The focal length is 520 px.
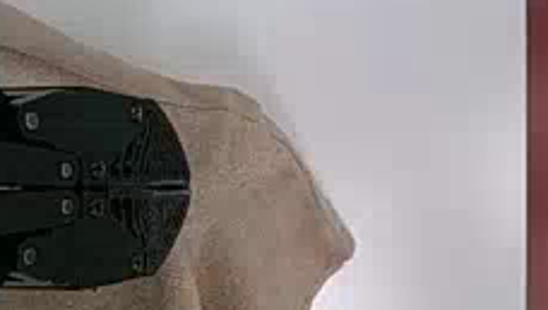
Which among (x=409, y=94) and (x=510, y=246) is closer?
(x=409, y=94)

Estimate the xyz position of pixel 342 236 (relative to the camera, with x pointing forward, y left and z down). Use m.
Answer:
(0.382, -0.051, 0.061)

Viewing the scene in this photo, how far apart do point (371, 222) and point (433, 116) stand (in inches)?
4.30

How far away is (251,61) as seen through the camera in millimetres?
329

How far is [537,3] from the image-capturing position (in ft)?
7.28

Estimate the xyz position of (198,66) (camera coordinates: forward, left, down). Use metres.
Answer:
(0.312, 0.041, -0.050)

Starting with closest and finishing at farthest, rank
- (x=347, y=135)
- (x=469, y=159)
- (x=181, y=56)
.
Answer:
(x=181, y=56) → (x=347, y=135) → (x=469, y=159)

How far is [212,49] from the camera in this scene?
1.036ft

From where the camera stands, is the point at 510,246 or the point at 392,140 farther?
the point at 510,246

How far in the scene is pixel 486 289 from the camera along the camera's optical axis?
0.52m

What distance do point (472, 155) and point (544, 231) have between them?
240.2cm

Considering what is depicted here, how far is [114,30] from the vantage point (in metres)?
0.29

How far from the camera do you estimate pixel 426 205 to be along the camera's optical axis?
1.451 ft

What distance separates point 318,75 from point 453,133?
0.16 meters

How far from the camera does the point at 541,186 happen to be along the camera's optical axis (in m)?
2.44

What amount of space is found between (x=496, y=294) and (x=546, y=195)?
2.28 m

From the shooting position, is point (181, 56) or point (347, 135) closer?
point (181, 56)

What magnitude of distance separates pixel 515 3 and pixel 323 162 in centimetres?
28.1

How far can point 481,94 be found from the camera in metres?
0.47

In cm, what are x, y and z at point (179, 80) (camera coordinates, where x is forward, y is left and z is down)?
(30.8, 5.1, -4.1)

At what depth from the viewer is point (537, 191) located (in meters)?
2.41

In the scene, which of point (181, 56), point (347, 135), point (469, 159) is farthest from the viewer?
point (469, 159)

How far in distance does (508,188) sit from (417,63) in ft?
0.67
